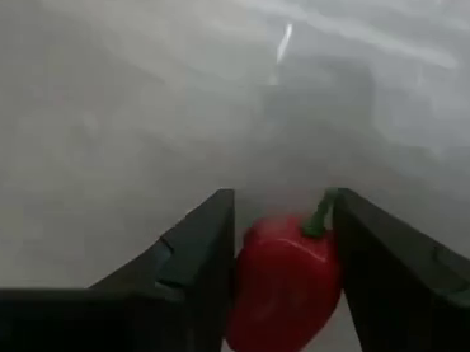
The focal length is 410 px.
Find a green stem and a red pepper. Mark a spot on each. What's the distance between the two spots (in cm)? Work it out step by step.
Green stem: at (313, 228), depth ≈ 9.6 cm
Red pepper: at (287, 268), depth ≈ 9.0 cm
Gap in the image plane ≈ 1.0 cm
Depth gap = 9.6 − 9.0 = 0.6 cm
Straight-line distance = √(gap in the image plane² + depth gap²) = √(1.0² + 0.6²) = 1.2 cm
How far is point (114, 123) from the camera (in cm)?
12.2
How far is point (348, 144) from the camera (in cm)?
11.2
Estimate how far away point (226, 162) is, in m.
0.12
